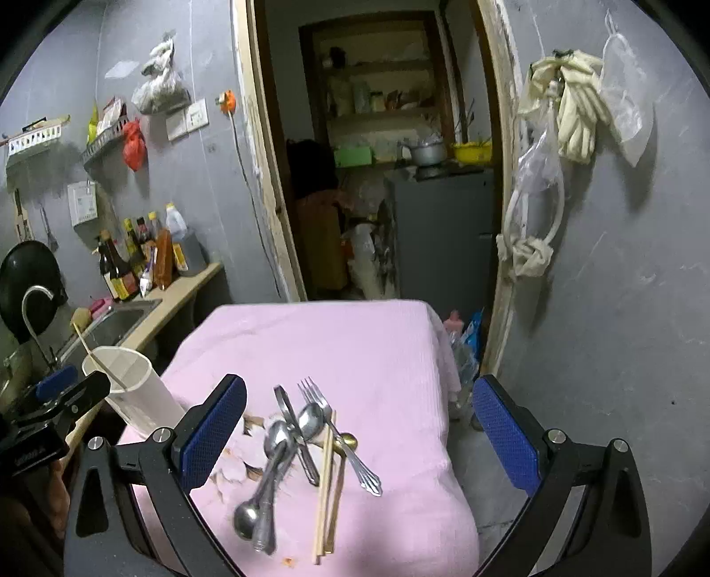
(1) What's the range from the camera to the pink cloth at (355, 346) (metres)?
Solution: about 0.425 m
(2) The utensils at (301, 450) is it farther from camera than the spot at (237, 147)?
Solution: nope
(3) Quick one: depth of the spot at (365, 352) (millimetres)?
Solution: about 414 mm
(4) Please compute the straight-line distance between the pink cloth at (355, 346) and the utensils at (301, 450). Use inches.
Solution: about 7.4 in
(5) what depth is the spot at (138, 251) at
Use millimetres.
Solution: about 768 mm
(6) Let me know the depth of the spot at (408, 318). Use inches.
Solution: about 18.6 in
